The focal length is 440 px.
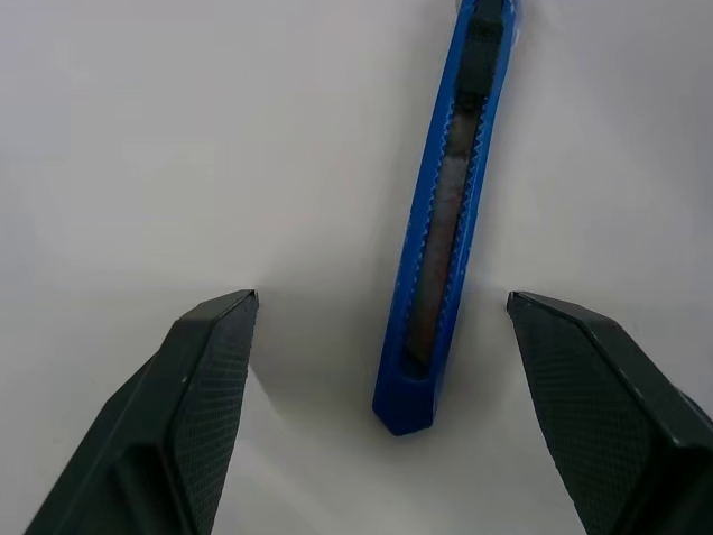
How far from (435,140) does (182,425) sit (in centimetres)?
7.5

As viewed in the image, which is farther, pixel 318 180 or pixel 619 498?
pixel 318 180

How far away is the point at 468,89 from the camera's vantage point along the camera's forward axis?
0.322 ft

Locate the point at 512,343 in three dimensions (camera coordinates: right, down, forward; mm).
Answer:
(36, 18, 101)

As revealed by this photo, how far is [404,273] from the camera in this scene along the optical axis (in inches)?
3.84

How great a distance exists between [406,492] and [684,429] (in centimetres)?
6.1

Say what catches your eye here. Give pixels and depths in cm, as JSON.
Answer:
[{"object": "blue cutter", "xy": [446, 211], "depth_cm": 9.8}]

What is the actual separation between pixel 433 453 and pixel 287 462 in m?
0.034

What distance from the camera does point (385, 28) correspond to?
10.5 centimetres

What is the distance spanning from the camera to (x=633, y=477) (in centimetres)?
6.0

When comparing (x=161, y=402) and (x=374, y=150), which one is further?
(x=374, y=150)

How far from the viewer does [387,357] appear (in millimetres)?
96

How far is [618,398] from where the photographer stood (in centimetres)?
6.3

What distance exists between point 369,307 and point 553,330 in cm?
4.0

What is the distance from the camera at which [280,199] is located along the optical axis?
106 mm

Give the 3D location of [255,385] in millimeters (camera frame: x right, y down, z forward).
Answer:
(-24, 28, 104)

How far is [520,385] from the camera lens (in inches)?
3.93
